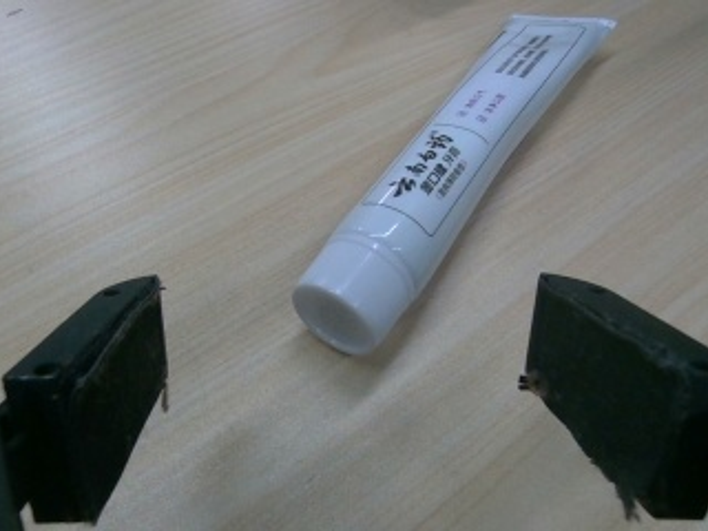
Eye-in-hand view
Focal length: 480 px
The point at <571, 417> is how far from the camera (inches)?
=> Estimated at 3.2 in.
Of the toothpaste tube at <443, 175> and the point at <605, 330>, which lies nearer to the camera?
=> It's the point at <605, 330>.
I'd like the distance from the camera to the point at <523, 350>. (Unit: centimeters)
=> 14.3 cm or so.
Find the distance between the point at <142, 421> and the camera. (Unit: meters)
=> The camera is 0.084 m from the point at <142, 421>.
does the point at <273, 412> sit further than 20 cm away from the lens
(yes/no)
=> no
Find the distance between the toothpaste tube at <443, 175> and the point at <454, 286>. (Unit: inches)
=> Around 1.4 in.
